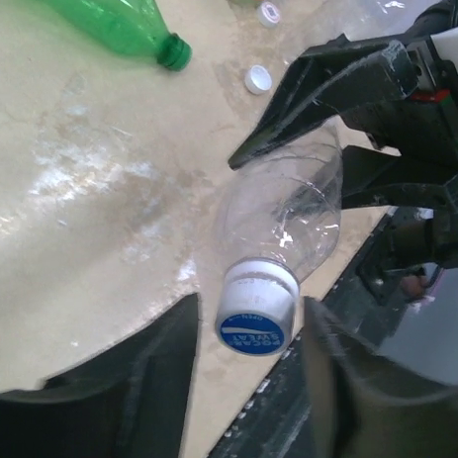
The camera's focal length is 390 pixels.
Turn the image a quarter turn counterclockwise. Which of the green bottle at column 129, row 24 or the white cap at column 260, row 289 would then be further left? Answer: the green bottle
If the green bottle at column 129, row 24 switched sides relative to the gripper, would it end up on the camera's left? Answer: no
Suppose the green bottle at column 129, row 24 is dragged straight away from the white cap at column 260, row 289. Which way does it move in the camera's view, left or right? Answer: left
